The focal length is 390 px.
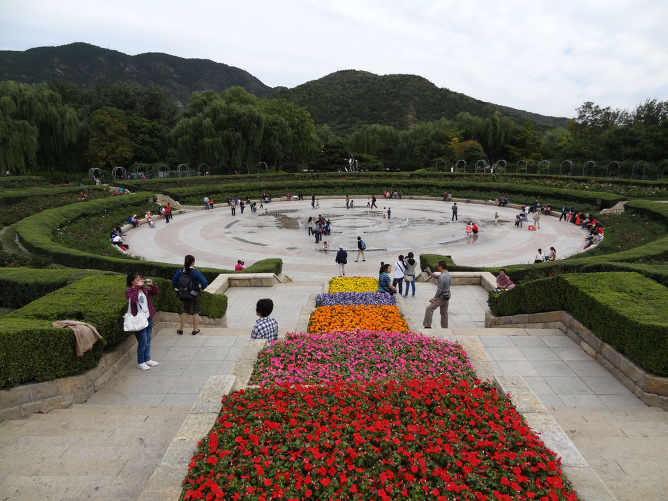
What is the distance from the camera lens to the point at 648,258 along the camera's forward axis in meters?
13.8

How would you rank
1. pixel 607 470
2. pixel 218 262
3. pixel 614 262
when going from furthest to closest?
pixel 218 262, pixel 614 262, pixel 607 470

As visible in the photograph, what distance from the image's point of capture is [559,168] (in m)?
47.8

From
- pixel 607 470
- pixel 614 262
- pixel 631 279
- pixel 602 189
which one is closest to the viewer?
pixel 607 470

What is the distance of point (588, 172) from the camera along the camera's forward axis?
45.9m

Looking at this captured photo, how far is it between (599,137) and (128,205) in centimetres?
6647

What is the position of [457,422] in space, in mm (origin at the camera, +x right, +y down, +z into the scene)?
(1364, 1896, 4312)

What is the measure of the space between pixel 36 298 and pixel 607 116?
85200mm

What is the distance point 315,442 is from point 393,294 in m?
7.28

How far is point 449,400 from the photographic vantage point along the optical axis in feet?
15.3

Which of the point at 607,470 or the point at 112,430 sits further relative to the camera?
the point at 112,430

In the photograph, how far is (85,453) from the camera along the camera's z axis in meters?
4.25

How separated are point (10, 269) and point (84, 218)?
1754 centimetres

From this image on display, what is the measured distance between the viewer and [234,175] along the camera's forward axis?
46.5 metres

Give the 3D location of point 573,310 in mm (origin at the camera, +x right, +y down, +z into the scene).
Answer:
(4754, 1200, 7773)

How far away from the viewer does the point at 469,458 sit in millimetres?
3635

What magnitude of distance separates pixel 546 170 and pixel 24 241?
5318cm

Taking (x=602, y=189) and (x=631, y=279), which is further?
(x=602, y=189)

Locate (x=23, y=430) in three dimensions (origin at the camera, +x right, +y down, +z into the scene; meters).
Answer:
(-3.81, 2.21, 4.80)

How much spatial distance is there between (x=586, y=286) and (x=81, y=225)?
26.9 metres

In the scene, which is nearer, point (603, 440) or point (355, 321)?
point (603, 440)

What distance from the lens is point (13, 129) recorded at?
117ft

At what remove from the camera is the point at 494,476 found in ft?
11.5
